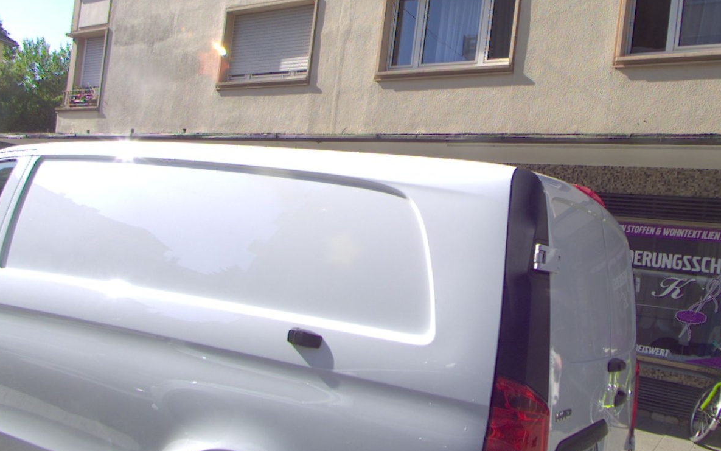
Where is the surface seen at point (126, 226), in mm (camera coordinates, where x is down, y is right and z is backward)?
(7, -980, -2637)

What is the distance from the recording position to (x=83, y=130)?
14.3 meters

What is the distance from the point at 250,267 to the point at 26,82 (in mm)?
41993

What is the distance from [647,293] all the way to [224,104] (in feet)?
32.8

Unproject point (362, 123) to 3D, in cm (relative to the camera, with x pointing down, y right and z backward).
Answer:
(-155, 6, -967)

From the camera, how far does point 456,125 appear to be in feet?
28.4

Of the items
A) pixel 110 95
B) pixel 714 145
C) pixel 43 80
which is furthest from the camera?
pixel 43 80

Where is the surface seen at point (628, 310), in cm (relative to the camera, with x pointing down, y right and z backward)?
(31, 104, -223)

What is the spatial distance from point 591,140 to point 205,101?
7958mm

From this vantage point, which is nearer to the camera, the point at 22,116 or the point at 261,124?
the point at 261,124

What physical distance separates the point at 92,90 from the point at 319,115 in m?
6.72

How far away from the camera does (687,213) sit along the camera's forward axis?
22.1ft

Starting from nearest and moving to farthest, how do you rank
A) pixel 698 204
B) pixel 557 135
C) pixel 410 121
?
pixel 698 204 < pixel 557 135 < pixel 410 121

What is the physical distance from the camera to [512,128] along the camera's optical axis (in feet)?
26.8

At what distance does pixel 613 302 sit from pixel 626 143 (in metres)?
4.64

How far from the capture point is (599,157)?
23.0ft

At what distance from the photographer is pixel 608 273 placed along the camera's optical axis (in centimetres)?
191

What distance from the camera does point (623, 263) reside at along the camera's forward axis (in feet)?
7.32

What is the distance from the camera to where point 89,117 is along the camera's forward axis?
14194 mm

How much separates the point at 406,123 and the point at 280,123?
2614 millimetres

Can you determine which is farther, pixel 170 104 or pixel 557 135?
pixel 170 104

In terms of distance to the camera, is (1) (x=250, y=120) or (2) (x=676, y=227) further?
(1) (x=250, y=120)

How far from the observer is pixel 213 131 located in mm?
11772
